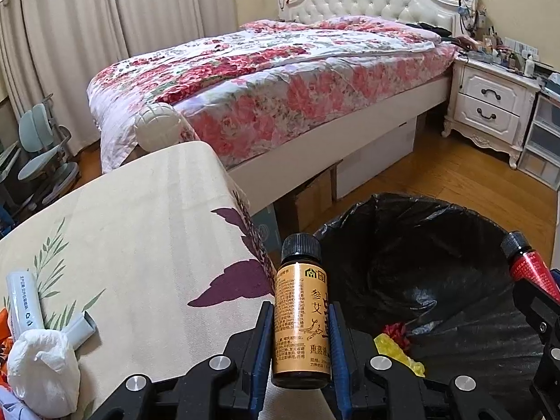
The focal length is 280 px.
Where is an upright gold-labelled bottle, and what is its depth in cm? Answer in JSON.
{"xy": [301, 330], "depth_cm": 9.9}
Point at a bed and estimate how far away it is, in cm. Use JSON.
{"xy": [282, 69], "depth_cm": 60.7}
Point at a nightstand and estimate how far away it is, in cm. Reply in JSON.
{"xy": [490, 104], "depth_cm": 116.6}
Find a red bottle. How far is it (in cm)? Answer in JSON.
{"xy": [531, 267], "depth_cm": 11.5}
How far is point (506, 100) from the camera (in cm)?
107.2
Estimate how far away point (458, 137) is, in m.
1.520
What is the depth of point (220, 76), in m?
0.532
